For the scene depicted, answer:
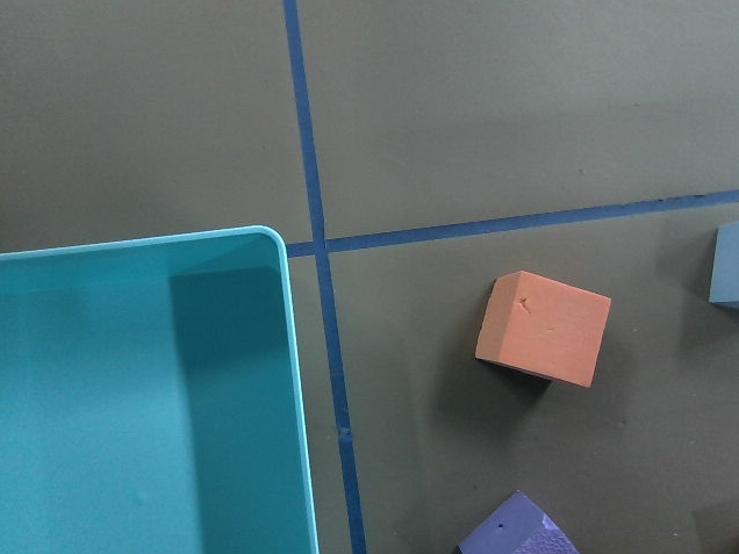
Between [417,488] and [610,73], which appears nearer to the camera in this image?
[417,488]

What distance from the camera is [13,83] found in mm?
385

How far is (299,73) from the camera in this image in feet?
1.32

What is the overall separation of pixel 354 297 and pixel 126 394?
17.2 cm

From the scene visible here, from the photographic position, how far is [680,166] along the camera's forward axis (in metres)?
0.42

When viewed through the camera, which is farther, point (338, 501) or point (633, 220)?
point (633, 220)

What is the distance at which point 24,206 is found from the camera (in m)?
0.38

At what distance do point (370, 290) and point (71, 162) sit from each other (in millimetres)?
231

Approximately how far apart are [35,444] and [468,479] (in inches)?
11.89

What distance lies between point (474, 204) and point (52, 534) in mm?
374

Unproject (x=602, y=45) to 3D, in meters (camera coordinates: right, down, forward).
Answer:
(0.184, -0.182, 0.426)

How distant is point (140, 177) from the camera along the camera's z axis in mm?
387

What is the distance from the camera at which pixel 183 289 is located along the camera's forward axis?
1.255 ft

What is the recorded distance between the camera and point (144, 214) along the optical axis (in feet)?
1.26

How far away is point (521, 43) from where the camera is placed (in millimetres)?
420

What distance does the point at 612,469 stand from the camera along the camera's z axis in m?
0.40

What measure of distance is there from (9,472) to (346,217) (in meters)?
0.29

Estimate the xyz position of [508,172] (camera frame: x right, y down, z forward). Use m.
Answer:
(0.106, -0.080, 0.411)

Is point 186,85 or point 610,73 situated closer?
point 186,85

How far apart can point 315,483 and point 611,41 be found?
1.335 ft

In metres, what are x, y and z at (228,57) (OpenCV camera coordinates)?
(-0.104, -0.162, 0.399)
